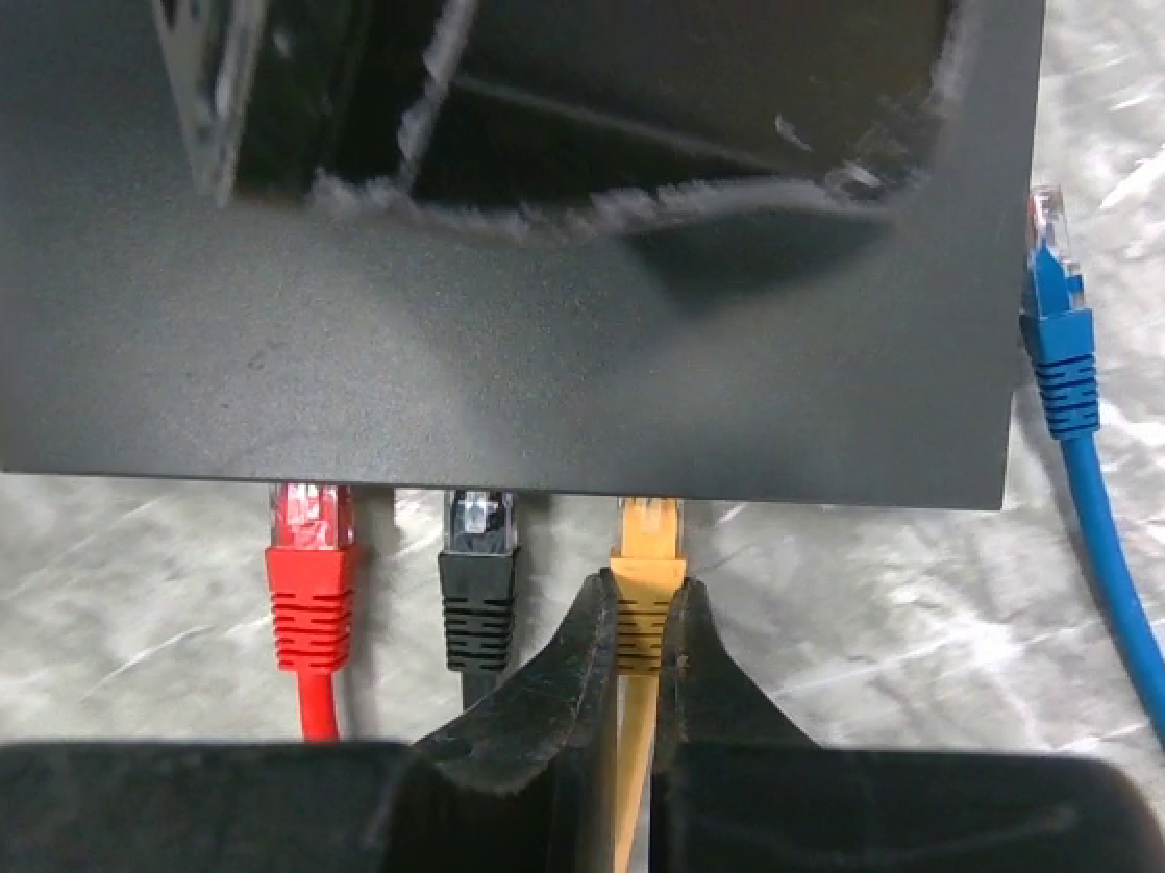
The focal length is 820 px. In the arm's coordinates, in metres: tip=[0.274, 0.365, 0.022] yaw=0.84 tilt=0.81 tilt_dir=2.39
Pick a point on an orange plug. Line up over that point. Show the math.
Orange plug: pixel (649, 546)
Spot straight below the gripper: (644, 597)
Error right in the image ~ 0.001 m
Error up in the image ~ 0.010 m
Image right, in the arm's axes = (cos(yaw), sin(yaw)) = (cos(0.84), sin(0.84)) = (0.667, 0.745)
Image up, in the arm's axes = (-sin(yaw), cos(yaw)) = (-0.745, 0.667)
Move = error right * image right + error up * image up = 0.001 * (0.667, 0.745) + 0.010 * (-0.745, 0.667) = (-0.007, 0.007) m
Goal = tip + move = (0.274, 0.365) + (-0.007, 0.007) = (0.267, 0.372) m
Length of the move = sqrt((-0.007)**2 + 0.007**2) = 0.010 m
Lined up to begin with (within 0.02 m)? 0.010 < 0.02, so yes
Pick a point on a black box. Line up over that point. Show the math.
Black box: pixel (513, 313)
Spot straight below the gripper: (644, 597)
Error right in the image ~ -0.020 m
Error up in the image ~ 0.048 m
Image right, in the arm's axes = (cos(yaw), sin(yaw)) = (cos(0.84), sin(0.84)) = (0.667, 0.745)
Image up, in the arm's axes = (-sin(yaw), cos(yaw)) = (-0.745, 0.667)
Move = error right * image right + error up * image up = -0.020 * (0.667, 0.745) + 0.048 * (-0.745, 0.667) = (-0.049, 0.017) m
Goal = tip + move = (0.274, 0.365) + (-0.049, 0.017) = (0.225, 0.382) m
Length of the move = sqrt((-0.049)**2 + 0.017**2) = 0.052 m
Lined up to begin with (within 0.02 m)? 0.052 >= 0.02, so no
